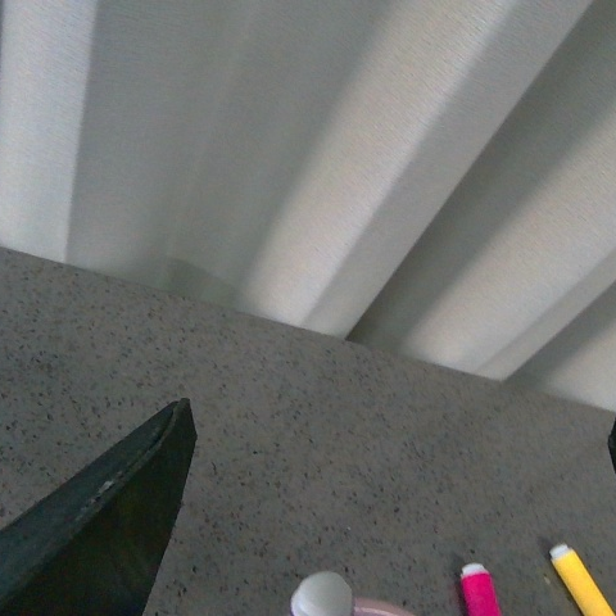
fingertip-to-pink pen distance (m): 0.217
